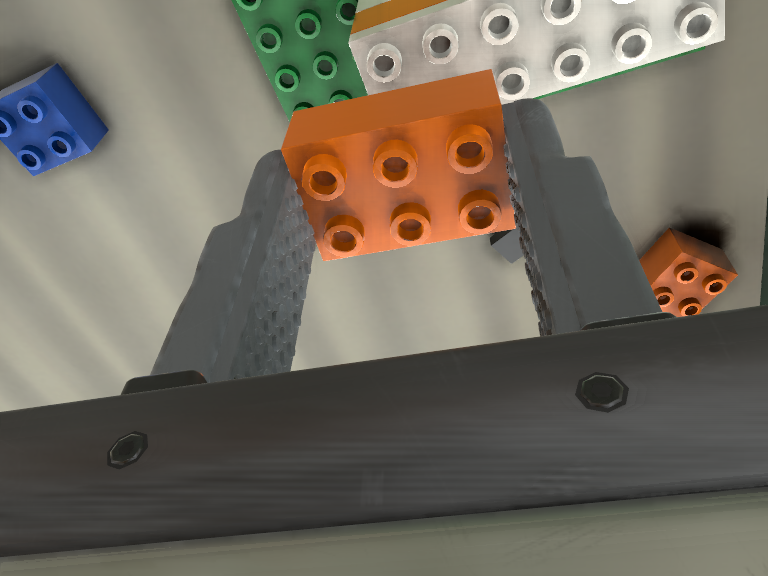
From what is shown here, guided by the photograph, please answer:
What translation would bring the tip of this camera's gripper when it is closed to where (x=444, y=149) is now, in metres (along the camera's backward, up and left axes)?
(0.017, -0.001, -0.008)

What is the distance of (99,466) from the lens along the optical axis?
0.220 ft

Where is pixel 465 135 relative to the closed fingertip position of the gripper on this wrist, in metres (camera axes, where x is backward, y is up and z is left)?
(0.024, 0.001, -0.012)

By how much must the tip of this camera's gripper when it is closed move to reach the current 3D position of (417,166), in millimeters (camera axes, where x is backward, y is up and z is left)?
(18, -5, -2)

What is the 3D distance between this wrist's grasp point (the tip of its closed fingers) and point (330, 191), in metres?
0.023

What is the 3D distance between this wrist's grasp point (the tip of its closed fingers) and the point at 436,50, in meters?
0.040

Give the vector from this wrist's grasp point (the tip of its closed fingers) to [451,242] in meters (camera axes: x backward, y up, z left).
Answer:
(-0.149, -0.008, -0.028)

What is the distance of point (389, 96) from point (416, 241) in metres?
0.034

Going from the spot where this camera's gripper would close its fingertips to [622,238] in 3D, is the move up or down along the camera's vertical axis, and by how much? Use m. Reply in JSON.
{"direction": "down", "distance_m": 0.023}

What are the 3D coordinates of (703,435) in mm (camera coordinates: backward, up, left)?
(-53, -13, -28)

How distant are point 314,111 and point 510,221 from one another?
5.3 centimetres

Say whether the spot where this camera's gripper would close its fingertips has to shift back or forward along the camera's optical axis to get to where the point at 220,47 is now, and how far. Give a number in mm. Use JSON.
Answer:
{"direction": "forward", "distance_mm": 91}

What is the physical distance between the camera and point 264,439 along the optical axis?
0.064 meters

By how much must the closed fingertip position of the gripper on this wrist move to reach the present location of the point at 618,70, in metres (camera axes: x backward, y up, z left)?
(-0.021, 0.030, -0.060)

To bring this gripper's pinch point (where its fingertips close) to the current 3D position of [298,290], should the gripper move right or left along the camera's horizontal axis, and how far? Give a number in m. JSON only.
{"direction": "left", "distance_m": 0.023}

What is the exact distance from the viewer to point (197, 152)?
271 millimetres

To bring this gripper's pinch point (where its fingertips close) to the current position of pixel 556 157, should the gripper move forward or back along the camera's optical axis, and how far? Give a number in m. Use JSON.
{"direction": "back", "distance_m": 0.034}

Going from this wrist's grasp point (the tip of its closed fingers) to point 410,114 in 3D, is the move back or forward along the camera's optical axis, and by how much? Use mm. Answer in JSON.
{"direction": "back", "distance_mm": 18}

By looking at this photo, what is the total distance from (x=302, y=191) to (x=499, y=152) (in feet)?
0.146

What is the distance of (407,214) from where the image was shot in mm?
138
